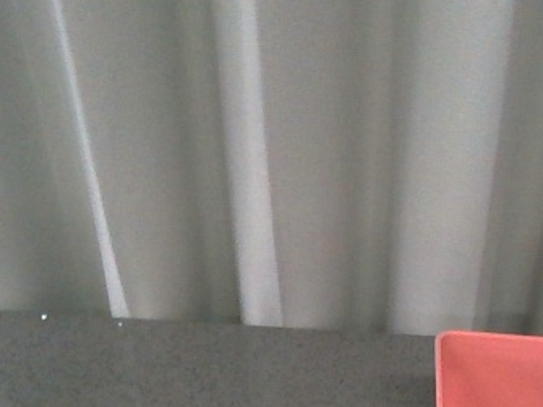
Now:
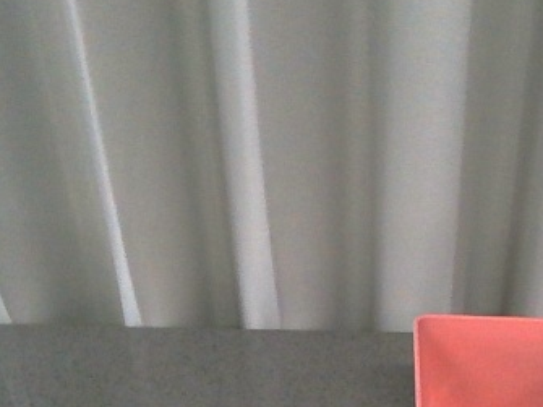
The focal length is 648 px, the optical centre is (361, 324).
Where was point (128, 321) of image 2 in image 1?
[115, 311]
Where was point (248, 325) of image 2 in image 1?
[247, 320]
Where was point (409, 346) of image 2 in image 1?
[426, 356]
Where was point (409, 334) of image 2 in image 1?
[427, 341]
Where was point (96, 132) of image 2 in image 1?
[75, 100]
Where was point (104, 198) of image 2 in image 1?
[86, 176]
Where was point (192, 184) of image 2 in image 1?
[186, 162]
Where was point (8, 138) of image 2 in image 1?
out of view
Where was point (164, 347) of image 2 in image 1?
[152, 345]
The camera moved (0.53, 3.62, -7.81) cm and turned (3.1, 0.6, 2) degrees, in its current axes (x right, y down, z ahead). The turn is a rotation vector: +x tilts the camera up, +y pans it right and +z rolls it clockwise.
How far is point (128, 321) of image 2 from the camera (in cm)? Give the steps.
In image 1: (115, 311)
Lens distortion: small
Without the rotation = (115, 311) rotated by (-3.1, -0.6, -2) degrees = (107, 355)
Disparity in y = 355 - 321 = 34 px
Pixels from centre = 355 - 324 = 31 px
Depth = (focal length × move down - pixels from centre × move ahead) / disparity = (648 × 3.62 - 31 × (-7.81)) / 34 = (2345.76 - (-242.11)) / 34 = 2587.87 / 34 = 76.1 cm
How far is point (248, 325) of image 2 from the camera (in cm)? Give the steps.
In image 1: (247, 320)
Lens distortion: small
Without the rotation = (247, 320) rotated by (-3.1, -0.6, -2) degrees = (240, 359)
Disparity in y = 359 - 325 = 34 px
Pixels from centre = 359 - 324 = 35 px
Depth = (focal length × move down - pixels from centre × move ahead) / disparity = (648 × 3.62 - 35 × (-7.81)) / 34 = (2345.76 - (-273.35)) / 34 = 2619.11 / 34 = 77.0 cm
